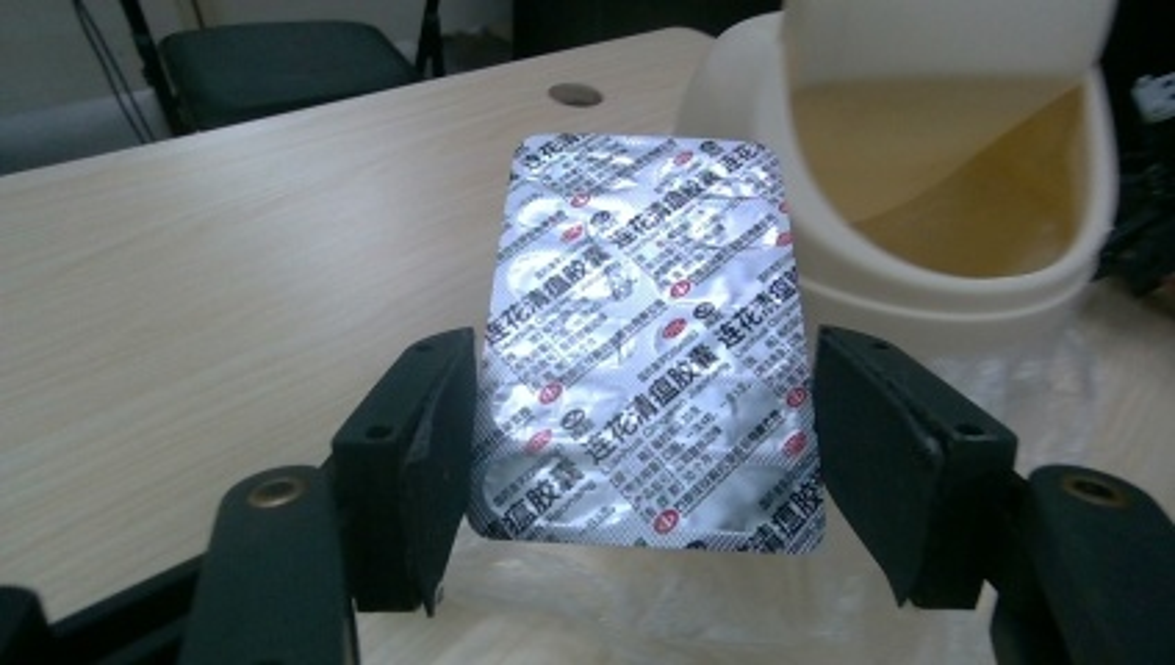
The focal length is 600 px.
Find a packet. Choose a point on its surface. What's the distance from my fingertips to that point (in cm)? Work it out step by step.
Where the fingertips would meet: at (638, 372), depth ≈ 11.4 cm
Packet: at (647, 439), depth ≈ 9.3 cm
Ahead = object depth - fingertip depth = 9.3 - 11.4 = -2.1 cm
Right of the fingertips ≈ 0.0 cm
Down from the fingertips ≈ 0.9 cm
Total distance = sqrt(ahead^2 + right^2 + down^2) = sqrt((-2.1)^2 + 0.0^2 + 0.9^2) = 2.3 cm
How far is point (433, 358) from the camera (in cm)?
8.6
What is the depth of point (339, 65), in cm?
101.8
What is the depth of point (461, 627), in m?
0.211
